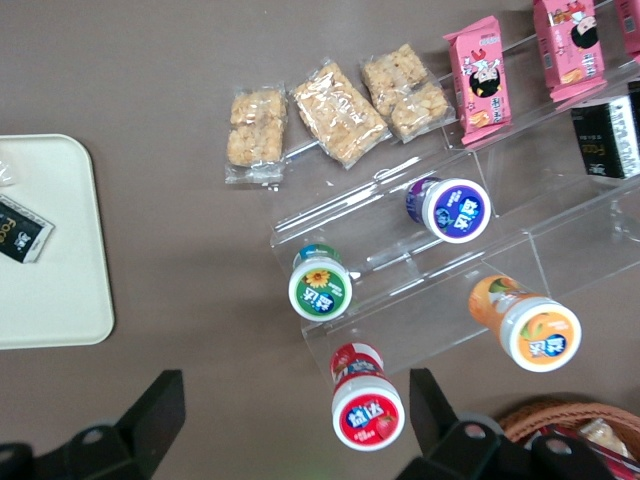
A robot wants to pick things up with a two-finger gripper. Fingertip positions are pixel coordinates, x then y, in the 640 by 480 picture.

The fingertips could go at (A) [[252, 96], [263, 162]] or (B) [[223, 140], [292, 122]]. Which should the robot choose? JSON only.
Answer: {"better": "B", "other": "too_narrow"}

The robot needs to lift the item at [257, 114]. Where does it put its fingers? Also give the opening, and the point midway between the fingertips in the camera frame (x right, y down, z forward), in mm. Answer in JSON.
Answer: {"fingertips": [[222, 132], [293, 136]], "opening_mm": 83, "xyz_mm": [-78, -125, 450]}

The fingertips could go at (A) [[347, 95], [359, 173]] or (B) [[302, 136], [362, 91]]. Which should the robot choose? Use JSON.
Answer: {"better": "B", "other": "finger_hits_object"}

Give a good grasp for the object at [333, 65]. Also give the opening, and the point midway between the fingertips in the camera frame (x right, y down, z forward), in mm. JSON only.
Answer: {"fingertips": [[307, 143], [364, 91]], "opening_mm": 89, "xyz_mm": [14, -145, 454]}

